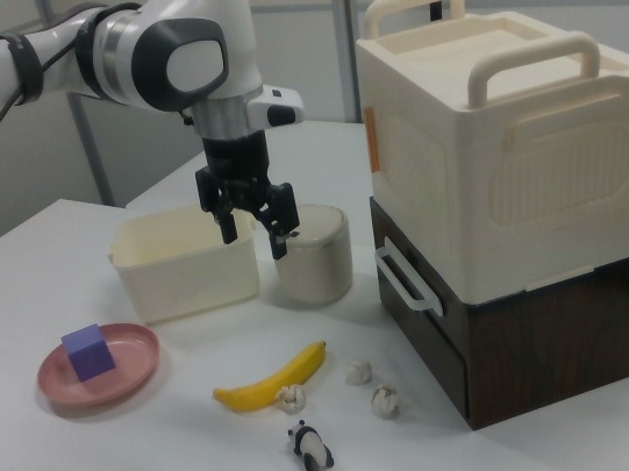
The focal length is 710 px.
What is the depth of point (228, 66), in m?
0.756
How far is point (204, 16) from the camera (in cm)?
71.6
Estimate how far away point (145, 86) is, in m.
0.688
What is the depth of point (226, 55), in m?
0.740
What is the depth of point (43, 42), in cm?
71.0
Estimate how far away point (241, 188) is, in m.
0.869
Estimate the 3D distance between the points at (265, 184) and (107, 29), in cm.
25.0
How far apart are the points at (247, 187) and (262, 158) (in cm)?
4.3
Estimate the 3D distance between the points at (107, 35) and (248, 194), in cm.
24.5
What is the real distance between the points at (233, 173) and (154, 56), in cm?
18.7
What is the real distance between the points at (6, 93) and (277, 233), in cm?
33.5
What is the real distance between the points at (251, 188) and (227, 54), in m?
0.169
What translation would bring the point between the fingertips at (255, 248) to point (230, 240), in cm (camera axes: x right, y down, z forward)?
-3.5, -1.2, 2.0
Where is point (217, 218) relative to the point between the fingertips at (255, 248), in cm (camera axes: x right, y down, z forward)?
-4.8, -3.9, -0.6
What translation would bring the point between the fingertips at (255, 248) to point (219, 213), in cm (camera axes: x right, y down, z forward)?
-4.5, -4.5, -1.3
